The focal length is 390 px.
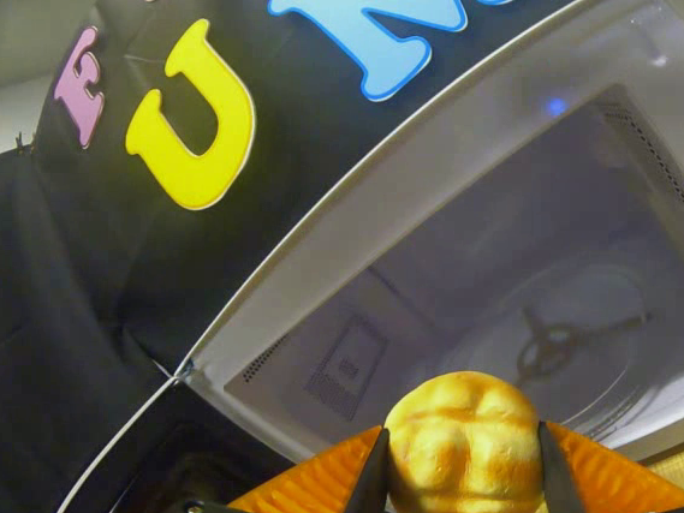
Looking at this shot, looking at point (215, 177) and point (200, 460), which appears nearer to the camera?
point (200, 460)

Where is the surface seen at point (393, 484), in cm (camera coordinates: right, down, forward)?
(1.1, 8.8, 11.2)

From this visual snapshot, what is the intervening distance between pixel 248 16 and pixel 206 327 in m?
0.65

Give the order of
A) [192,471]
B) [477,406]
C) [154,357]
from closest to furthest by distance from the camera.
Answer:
[477,406]
[192,471]
[154,357]

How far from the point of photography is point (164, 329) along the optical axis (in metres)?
0.82

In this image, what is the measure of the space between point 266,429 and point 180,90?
652 millimetres

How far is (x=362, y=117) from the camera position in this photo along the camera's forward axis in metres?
0.50

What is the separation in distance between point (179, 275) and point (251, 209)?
25.1 centimetres

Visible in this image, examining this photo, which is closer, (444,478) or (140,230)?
(444,478)

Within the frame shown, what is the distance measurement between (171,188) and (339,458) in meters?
0.69

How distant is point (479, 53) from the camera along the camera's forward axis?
0.40 m

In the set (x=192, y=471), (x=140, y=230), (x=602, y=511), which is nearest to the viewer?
(x=602, y=511)

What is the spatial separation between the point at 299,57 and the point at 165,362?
788mm

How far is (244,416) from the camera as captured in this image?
216 millimetres

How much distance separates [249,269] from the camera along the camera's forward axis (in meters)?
0.67

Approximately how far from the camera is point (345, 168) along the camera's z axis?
1.770 ft

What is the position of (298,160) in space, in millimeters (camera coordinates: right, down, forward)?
(-70, -159, 563)

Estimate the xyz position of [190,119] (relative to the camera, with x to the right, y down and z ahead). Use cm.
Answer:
(-28.4, -26.8, 62.0)

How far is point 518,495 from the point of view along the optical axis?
0.09m

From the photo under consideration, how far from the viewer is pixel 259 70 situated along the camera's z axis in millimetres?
535

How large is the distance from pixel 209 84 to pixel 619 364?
694 millimetres

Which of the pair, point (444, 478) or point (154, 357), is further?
point (154, 357)

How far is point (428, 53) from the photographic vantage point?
16.78 inches
